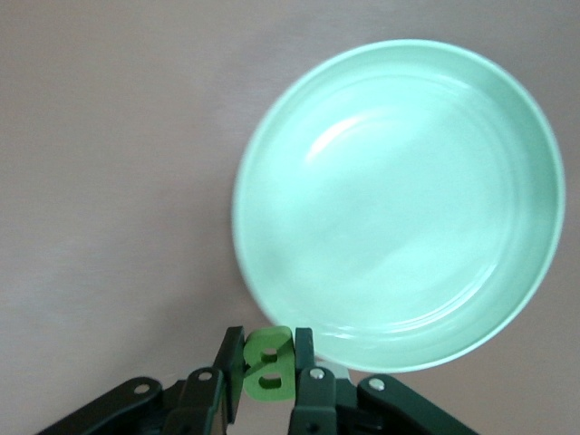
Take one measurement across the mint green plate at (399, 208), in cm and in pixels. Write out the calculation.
Real span ≈ 19.7 cm
Opposite edges: (270, 107), (527, 300)
Span in the image = sqrt((527 - 270)^2 + (300 - 107)^2) = 321 px
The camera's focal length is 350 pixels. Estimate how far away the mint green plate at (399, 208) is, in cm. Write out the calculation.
Depth = focal length * real span / span in the image = 350 * 19.7 / 321 = 21.5 cm
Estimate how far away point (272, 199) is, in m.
0.220
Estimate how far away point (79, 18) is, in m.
0.203
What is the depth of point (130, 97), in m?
0.211
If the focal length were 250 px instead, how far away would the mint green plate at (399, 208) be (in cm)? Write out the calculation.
Depth = focal length * real span / span in the image = 250 * 19.7 / 321 = 15.3 cm
